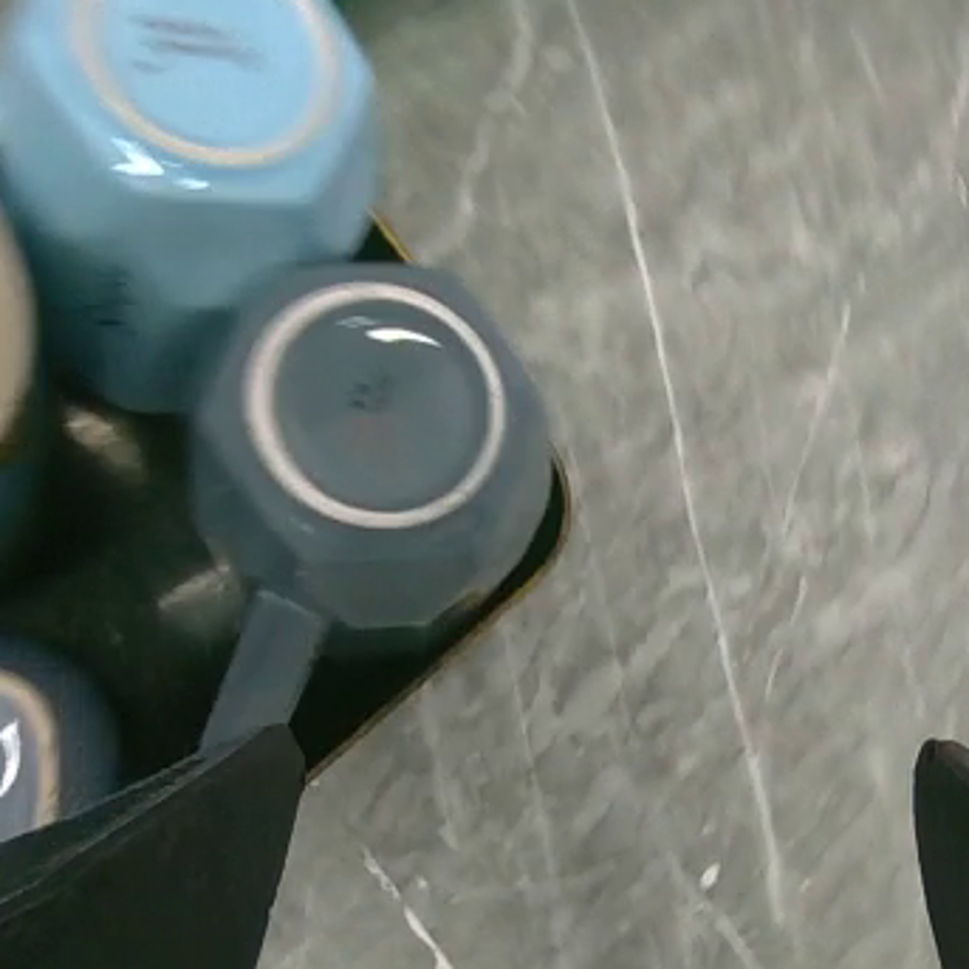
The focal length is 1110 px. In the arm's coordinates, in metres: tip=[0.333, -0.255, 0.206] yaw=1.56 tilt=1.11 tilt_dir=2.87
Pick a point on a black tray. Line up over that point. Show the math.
Black tray: at (117, 586)
Where the gripper would land: (324, 782)
Error right in the image ≈ -0.059 m
Error up in the image ≈ 0.050 m
Image right, in the arm's axes = (cos(yaw), sin(yaw)) = (cos(1.56), sin(1.56)) = (0.011, 1.000)
Image up, in the arm's axes = (-sin(yaw), cos(yaw)) = (-1.000, 0.011)
Move = error right × image right + error up × image up = -0.059 × (0.011, 1.000) + 0.050 × (-1.000, 0.011) = (-0.051, -0.058) m
Goal = tip + move = (0.333, -0.255) + (-0.051, -0.058) = (0.282, -0.313) m
Length of the move = √((-0.051)² + (-0.058)²) = 0.077 m
Lined up before moving (within 0.02 m)? 0.077 ≥ 0.02, so no
